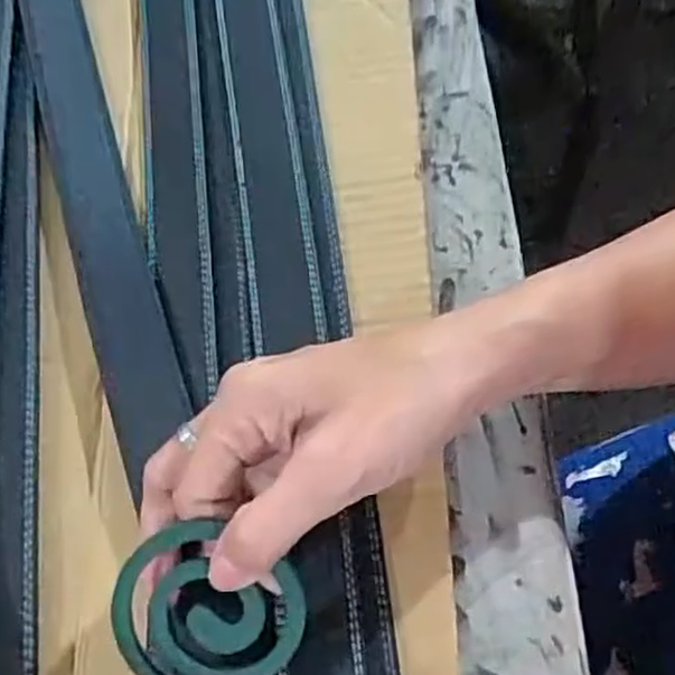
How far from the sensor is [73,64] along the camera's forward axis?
495 millimetres

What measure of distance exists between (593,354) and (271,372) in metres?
0.119

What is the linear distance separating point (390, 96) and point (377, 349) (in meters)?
0.207

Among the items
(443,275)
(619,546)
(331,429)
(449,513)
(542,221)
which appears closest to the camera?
(331,429)

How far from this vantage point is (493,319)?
0.283 metres

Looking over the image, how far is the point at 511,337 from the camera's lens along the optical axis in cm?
27.4

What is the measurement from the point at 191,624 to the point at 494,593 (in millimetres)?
110

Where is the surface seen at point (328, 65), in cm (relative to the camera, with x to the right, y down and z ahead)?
(-0.4, -13.7, 43.1)

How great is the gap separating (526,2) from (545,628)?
1.014 meters

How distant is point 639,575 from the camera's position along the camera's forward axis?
399mm

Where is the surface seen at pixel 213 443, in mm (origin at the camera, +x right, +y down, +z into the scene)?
(-41, 35, 271)

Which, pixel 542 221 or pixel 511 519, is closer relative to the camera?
pixel 511 519

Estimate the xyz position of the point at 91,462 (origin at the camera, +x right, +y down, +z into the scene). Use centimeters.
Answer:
(-10.5, 5.4, 35.6)

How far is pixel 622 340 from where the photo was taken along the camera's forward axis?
305 millimetres

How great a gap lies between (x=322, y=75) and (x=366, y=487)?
0.812ft

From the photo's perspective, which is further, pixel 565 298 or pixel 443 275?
pixel 443 275

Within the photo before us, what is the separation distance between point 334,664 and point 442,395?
105 mm

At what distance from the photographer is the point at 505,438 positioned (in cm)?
33.0

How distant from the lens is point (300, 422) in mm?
269

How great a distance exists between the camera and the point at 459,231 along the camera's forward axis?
1.254 ft

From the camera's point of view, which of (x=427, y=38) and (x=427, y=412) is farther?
(x=427, y=38)

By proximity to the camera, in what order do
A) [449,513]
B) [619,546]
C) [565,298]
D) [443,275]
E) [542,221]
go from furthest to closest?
1. [542,221]
2. [619,546]
3. [443,275]
4. [449,513]
5. [565,298]

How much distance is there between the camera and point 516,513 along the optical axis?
31.5cm
